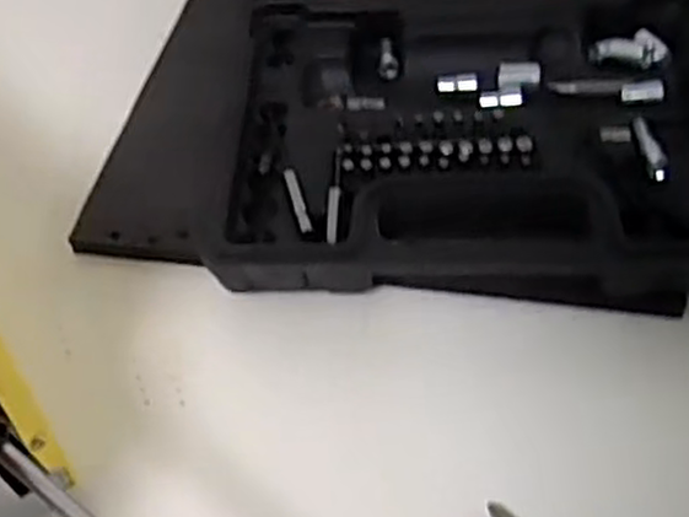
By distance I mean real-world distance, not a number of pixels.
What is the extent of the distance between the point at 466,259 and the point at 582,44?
142 mm

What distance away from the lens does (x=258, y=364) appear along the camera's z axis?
0.350 meters

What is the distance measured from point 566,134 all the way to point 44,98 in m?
0.247

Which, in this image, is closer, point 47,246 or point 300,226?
point 300,226

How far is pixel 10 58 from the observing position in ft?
1.499

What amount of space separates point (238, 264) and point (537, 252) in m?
0.111

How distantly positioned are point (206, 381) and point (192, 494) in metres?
0.044

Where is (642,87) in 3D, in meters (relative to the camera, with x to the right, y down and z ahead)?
(0.130, -0.075, 0.404)

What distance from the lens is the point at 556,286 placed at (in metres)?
0.345

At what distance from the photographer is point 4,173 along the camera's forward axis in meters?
0.407

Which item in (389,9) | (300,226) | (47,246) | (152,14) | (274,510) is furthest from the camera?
(152,14)

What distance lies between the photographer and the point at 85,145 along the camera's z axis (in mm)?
420

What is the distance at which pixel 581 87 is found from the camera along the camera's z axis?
408 mm

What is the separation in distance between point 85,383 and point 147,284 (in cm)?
4.9

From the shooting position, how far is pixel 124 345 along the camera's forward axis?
1.161 ft

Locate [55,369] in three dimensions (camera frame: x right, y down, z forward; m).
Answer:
(-0.111, 0.043, 0.349)

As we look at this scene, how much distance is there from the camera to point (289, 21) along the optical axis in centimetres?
43.2

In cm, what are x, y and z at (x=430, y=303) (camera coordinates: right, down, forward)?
(3.4, 1.8, 36.4)

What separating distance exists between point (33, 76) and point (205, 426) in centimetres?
21.8

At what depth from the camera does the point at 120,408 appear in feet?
1.108

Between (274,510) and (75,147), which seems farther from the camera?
(75,147)

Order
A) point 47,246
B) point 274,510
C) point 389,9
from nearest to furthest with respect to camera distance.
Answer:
point 274,510, point 47,246, point 389,9

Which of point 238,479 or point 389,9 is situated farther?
point 389,9
